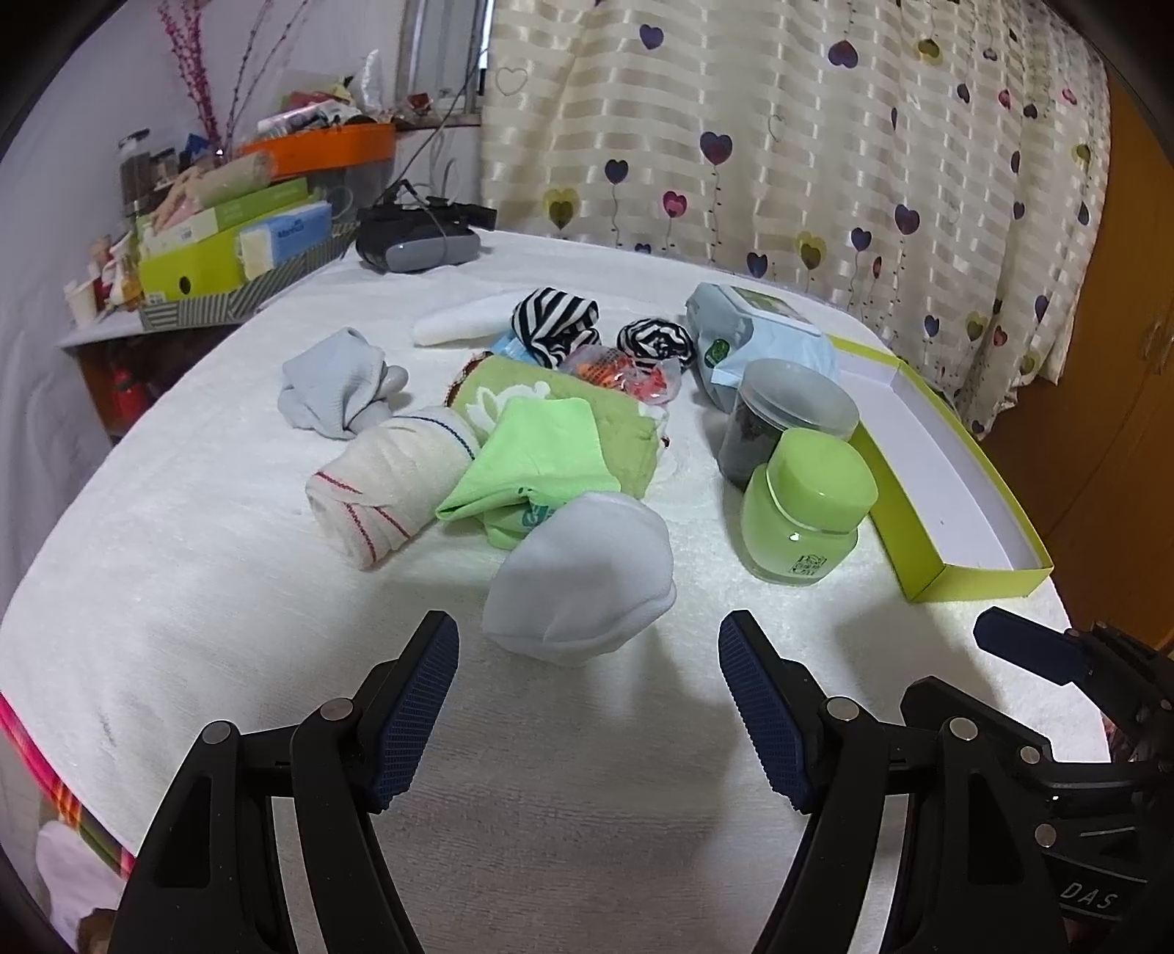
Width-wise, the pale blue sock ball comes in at 4.6 cm.
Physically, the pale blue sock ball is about 6.9 cm in length.
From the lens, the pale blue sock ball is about 13.1 cm away.
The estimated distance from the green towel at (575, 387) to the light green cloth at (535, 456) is 5.0 cm.
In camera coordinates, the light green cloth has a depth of 19.4 cm.
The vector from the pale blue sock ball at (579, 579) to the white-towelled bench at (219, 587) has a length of 16.7 cm.
